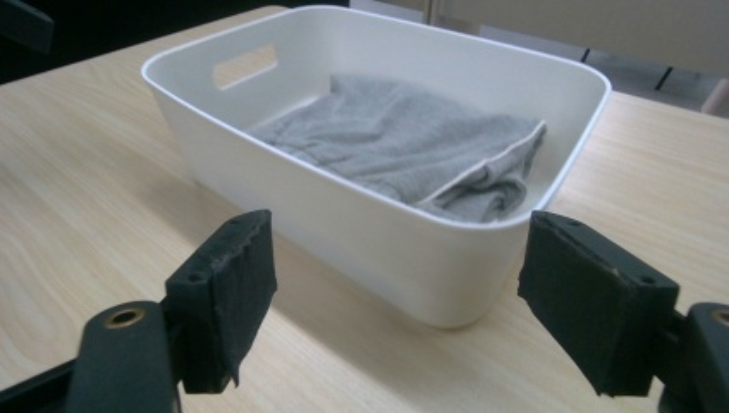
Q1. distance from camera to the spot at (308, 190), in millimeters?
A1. Approx. 192 mm

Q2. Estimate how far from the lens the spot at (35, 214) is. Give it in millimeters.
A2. Approx. 285 mm

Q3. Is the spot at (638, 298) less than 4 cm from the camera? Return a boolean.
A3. False

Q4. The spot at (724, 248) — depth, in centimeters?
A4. Approx. 26.6 cm

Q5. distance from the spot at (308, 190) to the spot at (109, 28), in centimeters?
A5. Approx. 76.8 cm

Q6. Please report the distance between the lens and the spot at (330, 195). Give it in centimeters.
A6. Approx. 18.2 cm

